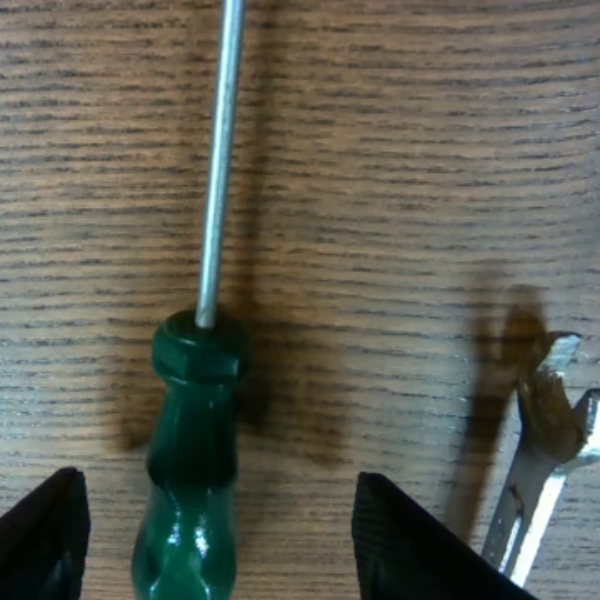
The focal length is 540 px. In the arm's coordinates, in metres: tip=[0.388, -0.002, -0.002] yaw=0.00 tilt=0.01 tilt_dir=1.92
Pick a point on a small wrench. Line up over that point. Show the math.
Small wrench: at (547, 449)
Going straight down, the gripper lands at: (220, 496)
Error right in the picture ≈ 0.052 m
Error up in the picture ≈ 0.014 m
Picture right, in the arm's axes = (cos(yaw), sin(yaw)) = (cos(0.00), sin(0.00)) = (1.000, 0.000)
Picture up, in the arm's axes = (-sin(yaw), cos(yaw)) = (0.000, 1.000)
Move = error right × picture right + error up × picture up = 0.052 × (1.000, 0.000) + 0.014 × (0.000, 1.000) = (0.052, 0.014) m
New position = tip + move = (0.388, -0.002) + (0.052, 0.014) = (0.440, 0.012) m
Length of the move = √(0.052² + 0.014²) = 0.054 m
Already lined up (within 0.02 m)? 0.054 ≥ 0.02, so no
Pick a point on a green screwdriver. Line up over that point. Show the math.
Green screwdriver: at (192, 475)
Going straight down, the gripper lands at: (220, 496)
Error right in the picture ≈ -0.004 m
Error up in the picture ≈ 0.009 m
Picture right, in the arm's axes = (cos(yaw), sin(yaw)) = (cos(0.00), sin(0.00)) = (1.000, 0.000)
Picture up, in the arm's axes = (-sin(yaw), cos(yaw)) = (0.000, 1.000)
Move = error right × picture right + error up × picture up = -0.004 × (1.000, 0.000) + 0.009 × (0.000, 1.000) = (-0.004, 0.009) m
New position = tip + move = (0.388, -0.002) + (-0.004, 0.009) = (0.384, 0.007) m
Length of the move = √((-0.004)² + 0.009²) = 0.010 m
Already lined up (within 0.02 m)? 0.010 < 0.02, so yes
